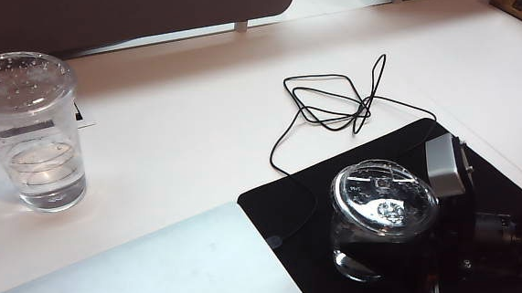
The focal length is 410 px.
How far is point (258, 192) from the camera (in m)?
0.51
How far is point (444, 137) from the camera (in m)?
0.36
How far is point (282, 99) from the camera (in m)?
0.65
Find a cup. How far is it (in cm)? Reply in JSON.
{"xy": [25, 89], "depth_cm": 35.9}
